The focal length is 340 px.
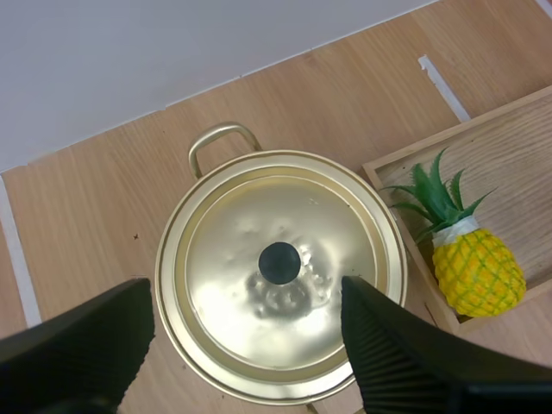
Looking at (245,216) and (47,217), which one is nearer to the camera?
(245,216)

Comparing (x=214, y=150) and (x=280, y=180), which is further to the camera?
(x=214, y=150)

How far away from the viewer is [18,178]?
0.323 meters

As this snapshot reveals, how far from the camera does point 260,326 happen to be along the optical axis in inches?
8.62

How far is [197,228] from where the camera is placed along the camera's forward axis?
0.242 meters

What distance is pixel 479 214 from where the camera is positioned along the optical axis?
0.304 meters

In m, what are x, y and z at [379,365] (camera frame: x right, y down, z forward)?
(0.024, 0.039, 0.081)

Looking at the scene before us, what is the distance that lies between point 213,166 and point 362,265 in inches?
6.90

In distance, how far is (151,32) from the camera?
255mm

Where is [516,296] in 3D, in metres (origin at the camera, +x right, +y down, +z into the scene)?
(0.165, 0.064, 0.235)

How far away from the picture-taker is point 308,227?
238 millimetres

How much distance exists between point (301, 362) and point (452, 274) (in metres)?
0.127

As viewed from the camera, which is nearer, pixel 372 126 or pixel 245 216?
pixel 245 216

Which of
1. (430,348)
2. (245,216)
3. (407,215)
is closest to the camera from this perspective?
(430,348)

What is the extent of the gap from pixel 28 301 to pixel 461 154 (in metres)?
0.419

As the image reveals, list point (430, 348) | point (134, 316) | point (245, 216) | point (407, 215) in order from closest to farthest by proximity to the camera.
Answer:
point (430, 348)
point (134, 316)
point (245, 216)
point (407, 215)

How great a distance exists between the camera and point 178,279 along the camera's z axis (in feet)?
0.758

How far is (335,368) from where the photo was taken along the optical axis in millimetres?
212

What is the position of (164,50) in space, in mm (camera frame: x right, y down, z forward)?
(-98, -129, 276)

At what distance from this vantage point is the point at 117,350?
0.092 m

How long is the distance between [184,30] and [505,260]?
0.300 metres

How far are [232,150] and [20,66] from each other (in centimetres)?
17.2

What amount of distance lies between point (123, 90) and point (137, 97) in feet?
0.053
